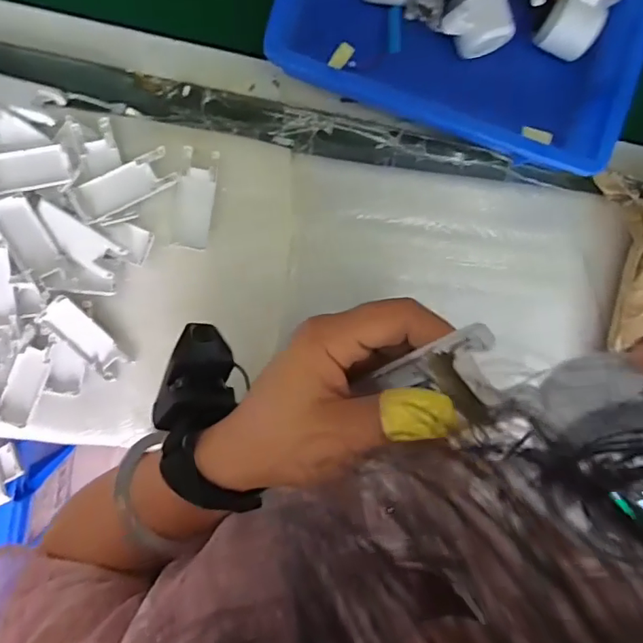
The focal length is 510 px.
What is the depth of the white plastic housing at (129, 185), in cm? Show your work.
Edge pixels: (68, 199), (165, 153)
Actual span ≈ 11.1 cm
Span in pixels = sqrt((165 - 68)^2 + (199 - 153)^2) = 107 px
Distance from the camera = focal length * actual span / span in pixels = 510 * 11.1 / 107 = 52.9 cm
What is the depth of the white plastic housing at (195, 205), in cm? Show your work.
Edge pixels: (201, 149), (188, 248)
Actual span ≈ 10.5 cm
Span in pixels = sqrt((201 - 188)^2 + (248 - 149)^2) = 100 px
Distance from the camera = focal length * actual span / span in pixels = 510 * 10.5 / 100 = 53.5 cm
